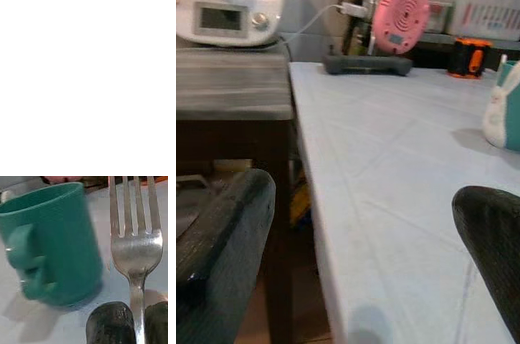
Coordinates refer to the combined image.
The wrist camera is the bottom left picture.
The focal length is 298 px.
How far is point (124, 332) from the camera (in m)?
0.077
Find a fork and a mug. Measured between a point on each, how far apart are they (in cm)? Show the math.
Fork: pixel (133, 237), depth ≈ 13.0 cm
Mug: pixel (55, 246), depth ≈ 21.8 cm
Offset across the image ≈ 5.2 cm
Depth offset = 21.8 - 13.0 = 8.8 cm
Straight-line distance = sqrt(offset across the image^2 + depth offset^2) = sqrt(5.2^2 + 8.8^2) = 10.2 cm
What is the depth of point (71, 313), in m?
0.257
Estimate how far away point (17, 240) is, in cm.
20.2
